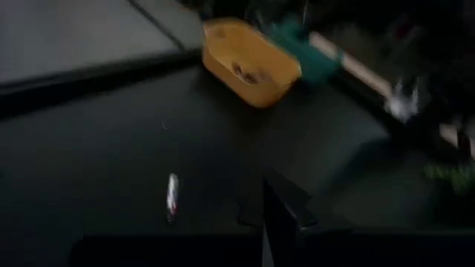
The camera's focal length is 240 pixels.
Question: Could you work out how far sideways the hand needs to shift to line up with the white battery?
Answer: It's 3.0in left.

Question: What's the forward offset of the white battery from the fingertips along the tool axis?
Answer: 4.1in along the approach axis.

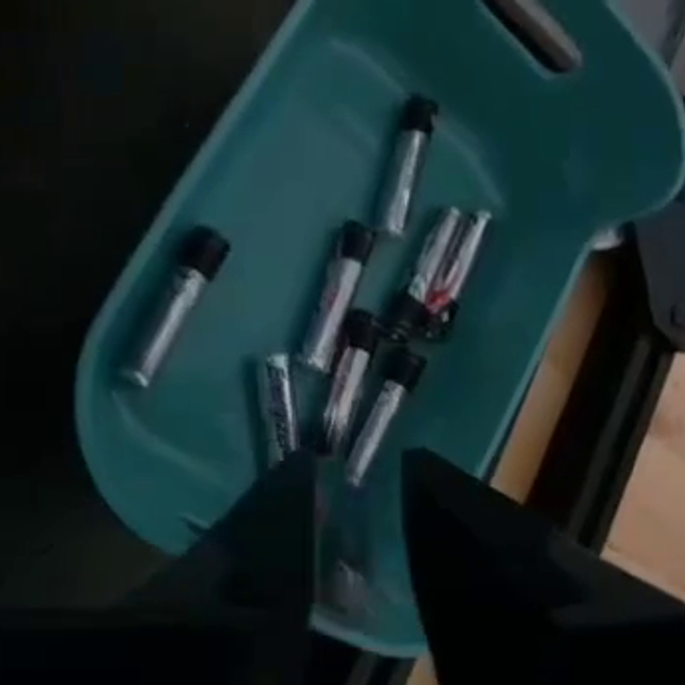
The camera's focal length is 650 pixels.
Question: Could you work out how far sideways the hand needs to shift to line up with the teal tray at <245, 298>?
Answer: It's 0.9in left.

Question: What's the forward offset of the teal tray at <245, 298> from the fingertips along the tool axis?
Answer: 2.9in along the approach axis.

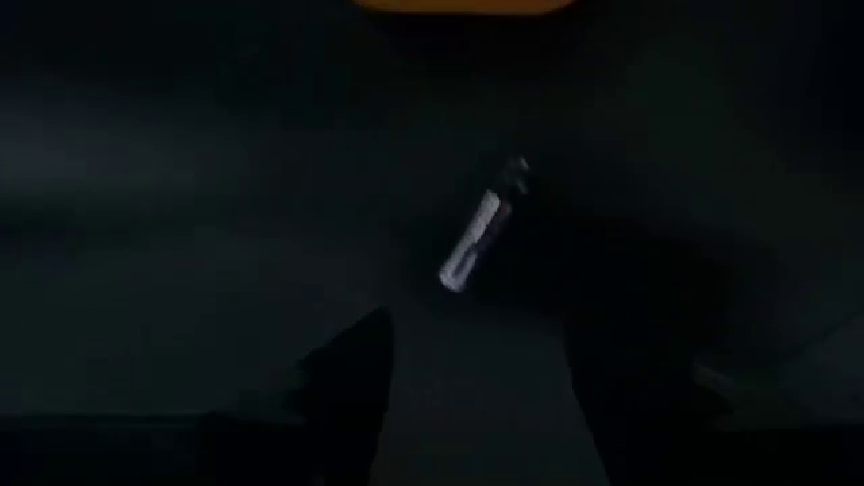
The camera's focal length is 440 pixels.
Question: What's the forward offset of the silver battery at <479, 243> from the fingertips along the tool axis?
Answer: 1.4in along the approach axis.

